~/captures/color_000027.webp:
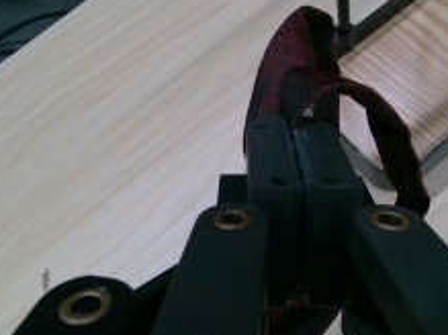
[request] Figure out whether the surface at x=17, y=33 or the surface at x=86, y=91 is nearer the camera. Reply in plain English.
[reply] Of the surface at x=86, y=91 and the surface at x=17, y=33, the lower depth value goes to the surface at x=86, y=91.
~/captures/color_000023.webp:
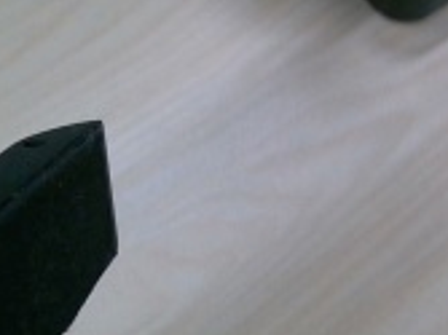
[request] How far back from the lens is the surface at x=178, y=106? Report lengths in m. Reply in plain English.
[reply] The camera depth at the surface at x=178, y=106 is 0.264 m.
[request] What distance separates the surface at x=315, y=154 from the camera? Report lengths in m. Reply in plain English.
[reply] Relative to the camera, the surface at x=315, y=154 sits at a depth of 0.245 m.
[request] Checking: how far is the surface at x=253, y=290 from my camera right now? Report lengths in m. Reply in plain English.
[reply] The camera sees the surface at x=253, y=290 at a depth of 0.234 m.
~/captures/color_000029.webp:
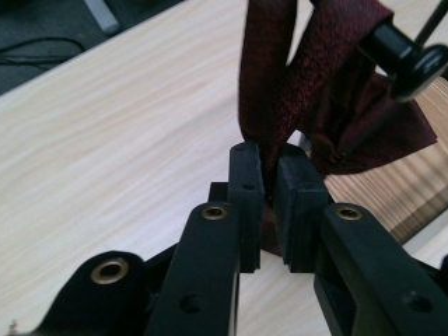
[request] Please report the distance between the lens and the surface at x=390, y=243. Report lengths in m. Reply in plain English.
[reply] In this image, the depth of the surface at x=390, y=243 is roughly 0.062 m.
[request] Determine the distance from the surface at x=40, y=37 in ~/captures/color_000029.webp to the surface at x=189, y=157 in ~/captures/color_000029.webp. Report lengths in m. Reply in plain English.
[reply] Straight-line distance, the surface at x=40, y=37 in ~/captures/color_000029.webp to the surface at x=189, y=157 in ~/captures/color_000029.webp: 1.397 m.
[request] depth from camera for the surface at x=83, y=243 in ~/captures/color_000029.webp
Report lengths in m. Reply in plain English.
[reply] The surface at x=83, y=243 in ~/captures/color_000029.webp lies at roughly 0.250 m from the camera.
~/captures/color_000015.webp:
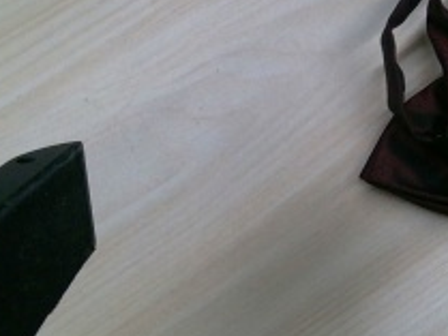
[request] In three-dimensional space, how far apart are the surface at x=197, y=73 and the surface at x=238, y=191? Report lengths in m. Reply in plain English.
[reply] A straight line from the surface at x=197, y=73 to the surface at x=238, y=191 would be 0.048 m long.
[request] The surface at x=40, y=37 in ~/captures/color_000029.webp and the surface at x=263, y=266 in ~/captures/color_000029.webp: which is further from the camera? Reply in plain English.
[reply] Checking the surface at x=40, y=37 in ~/captures/color_000029.webp against the surface at x=263, y=266 in ~/captures/color_000029.webp, the farther from the camera turns out to be the surface at x=40, y=37 in ~/captures/color_000029.webp.
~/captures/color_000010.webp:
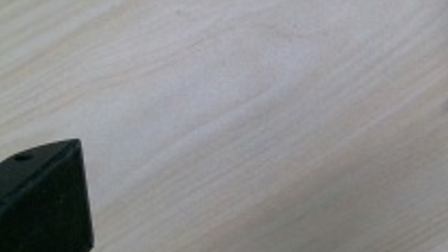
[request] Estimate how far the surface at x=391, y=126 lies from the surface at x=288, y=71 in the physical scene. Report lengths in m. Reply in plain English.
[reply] The direct distance between the surface at x=288, y=71 and the surface at x=391, y=126 works out to 0.042 m.
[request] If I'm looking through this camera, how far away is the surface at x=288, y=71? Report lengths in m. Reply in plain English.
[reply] The surface at x=288, y=71 sits 0.170 m from the camera.
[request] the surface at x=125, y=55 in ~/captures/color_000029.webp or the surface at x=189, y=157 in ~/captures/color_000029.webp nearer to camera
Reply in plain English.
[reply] Of the surface at x=125, y=55 in ~/captures/color_000029.webp and the surface at x=189, y=157 in ~/captures/color_000029.webp, the shallower in depth is the surface at x=189, y=157 in ~/captures/color_000029.webp.
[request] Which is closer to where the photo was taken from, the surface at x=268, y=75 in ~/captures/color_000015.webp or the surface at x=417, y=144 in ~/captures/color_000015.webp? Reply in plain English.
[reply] Measured from the camera, the closer of the surface at x=268, y=75 in ~/captures/color_000015.webp and the surface at x=417, y=144 in ~/captures/color_000015.webp is the surface at x=417, y=144 in ~/captures/color_000015.webp.
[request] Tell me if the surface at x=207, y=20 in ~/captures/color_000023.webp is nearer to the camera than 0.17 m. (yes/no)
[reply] No.
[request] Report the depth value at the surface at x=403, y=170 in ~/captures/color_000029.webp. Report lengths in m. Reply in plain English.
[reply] The range from the camera to the surface at x=403, y=170 in ~/captures/color_000029.webp is 0.232 m.
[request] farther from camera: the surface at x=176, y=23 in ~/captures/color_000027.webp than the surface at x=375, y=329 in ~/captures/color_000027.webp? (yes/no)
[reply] Yes.
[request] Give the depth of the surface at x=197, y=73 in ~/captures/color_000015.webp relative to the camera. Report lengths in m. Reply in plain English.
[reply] The camera's distance to the surface at x=197, y=73 in ~/captures/color_000015.webp comes out to 0.181 m.
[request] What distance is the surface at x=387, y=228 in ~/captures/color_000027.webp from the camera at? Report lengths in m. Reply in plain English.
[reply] Looking through the camera, the surface at x=387, y=228 in ~/captures/color_000027.webp is about 0.074 m away.
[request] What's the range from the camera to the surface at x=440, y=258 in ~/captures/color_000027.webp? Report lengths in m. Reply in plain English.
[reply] The surface at x=440, y=258 in ~/captures/color_000027.webp has a depth from the camera of 0.065 m.
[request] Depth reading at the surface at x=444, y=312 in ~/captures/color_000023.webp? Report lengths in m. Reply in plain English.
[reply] The range from the camera to the surface at x=444, y=312 in ~/captures/color_000023.webp is 0.216 m.
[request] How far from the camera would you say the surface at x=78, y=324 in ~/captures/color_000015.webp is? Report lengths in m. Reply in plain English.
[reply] The estimated depth of the surface at x=78, y=324 in ~/captures/color_000015.webp from the camera is 0.173 m.
